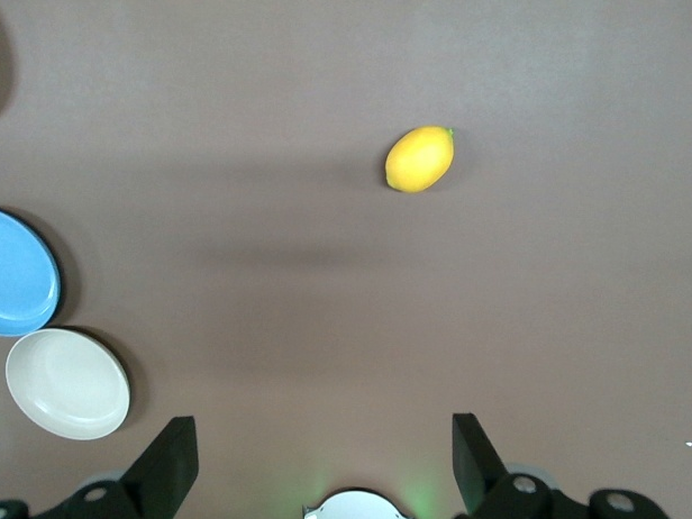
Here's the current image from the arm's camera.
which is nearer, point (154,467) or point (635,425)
point (154,467)

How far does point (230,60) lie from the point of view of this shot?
0.507 metres

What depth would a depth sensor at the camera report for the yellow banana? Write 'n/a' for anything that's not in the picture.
n/a

